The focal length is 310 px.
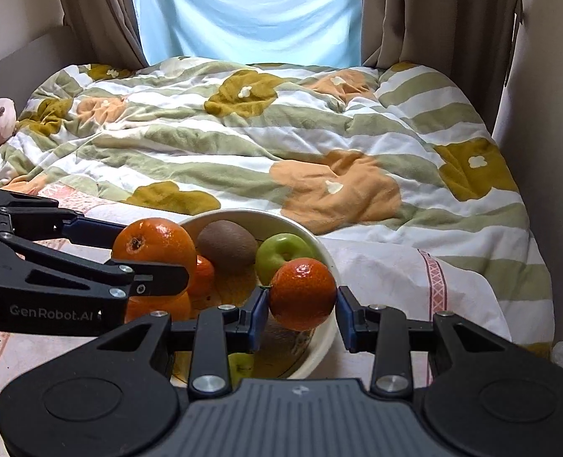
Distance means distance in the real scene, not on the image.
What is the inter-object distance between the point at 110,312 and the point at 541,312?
57.8cm

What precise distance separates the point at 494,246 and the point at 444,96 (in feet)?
1.810

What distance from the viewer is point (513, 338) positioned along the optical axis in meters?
0.375

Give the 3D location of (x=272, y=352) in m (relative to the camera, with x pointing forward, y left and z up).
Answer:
(0.217, 0.007, -0.091)

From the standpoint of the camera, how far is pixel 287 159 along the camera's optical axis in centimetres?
73.2

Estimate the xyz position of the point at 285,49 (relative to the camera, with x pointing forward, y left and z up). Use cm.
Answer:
(128.5, -0.9, 83.0)

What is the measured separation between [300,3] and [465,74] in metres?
0.773

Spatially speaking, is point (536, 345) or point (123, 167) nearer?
point (536, 345)

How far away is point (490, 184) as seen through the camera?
0.578 metres

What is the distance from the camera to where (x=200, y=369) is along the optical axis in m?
0.065

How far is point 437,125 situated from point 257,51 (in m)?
0.951

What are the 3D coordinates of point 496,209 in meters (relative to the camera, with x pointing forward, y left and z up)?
(0.522, -0.433, 0.037)

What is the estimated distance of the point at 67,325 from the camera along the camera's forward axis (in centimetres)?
9.3

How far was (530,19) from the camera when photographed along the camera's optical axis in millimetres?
630

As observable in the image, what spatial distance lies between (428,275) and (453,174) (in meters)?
0.473

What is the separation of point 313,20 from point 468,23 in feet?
2.220

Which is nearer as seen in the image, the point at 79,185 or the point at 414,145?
the point at 414,145

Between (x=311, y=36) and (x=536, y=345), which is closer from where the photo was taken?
(x=536, y=345)

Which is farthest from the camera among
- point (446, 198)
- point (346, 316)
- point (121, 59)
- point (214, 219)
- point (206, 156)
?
point (121, 59)

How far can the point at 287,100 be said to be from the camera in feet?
2.634

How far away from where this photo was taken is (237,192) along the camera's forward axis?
0.654 m

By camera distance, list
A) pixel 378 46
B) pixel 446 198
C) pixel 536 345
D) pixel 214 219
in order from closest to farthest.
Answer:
1. pixel 214 219
2. pixel 536 345
3. pixel 446 198
4. pixel 378 46

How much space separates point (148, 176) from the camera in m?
0.750
